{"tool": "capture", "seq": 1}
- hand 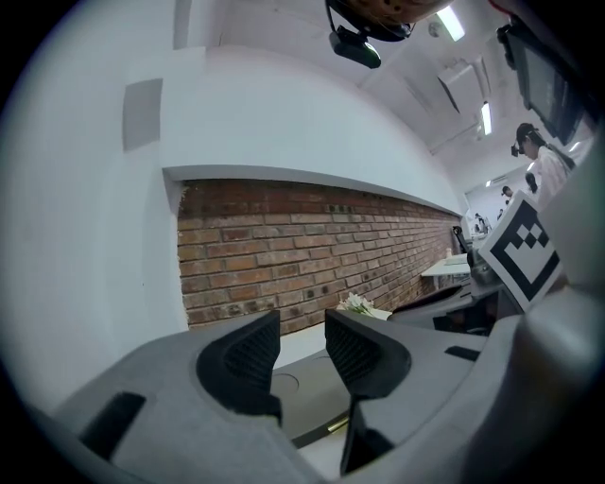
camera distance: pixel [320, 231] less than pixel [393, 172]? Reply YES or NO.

YES

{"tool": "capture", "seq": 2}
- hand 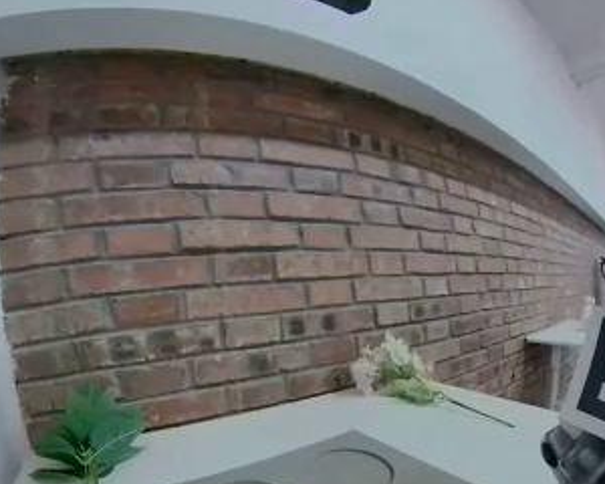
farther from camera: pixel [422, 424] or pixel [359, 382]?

pixel [359, 382]

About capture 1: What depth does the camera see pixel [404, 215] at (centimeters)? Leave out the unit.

114.0

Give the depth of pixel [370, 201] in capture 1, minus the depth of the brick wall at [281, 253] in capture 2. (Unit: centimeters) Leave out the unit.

34.7

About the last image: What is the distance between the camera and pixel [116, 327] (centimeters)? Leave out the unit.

40.3

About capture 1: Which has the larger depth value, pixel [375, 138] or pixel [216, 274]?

pixel [375, 138]

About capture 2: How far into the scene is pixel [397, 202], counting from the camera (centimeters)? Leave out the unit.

81.6

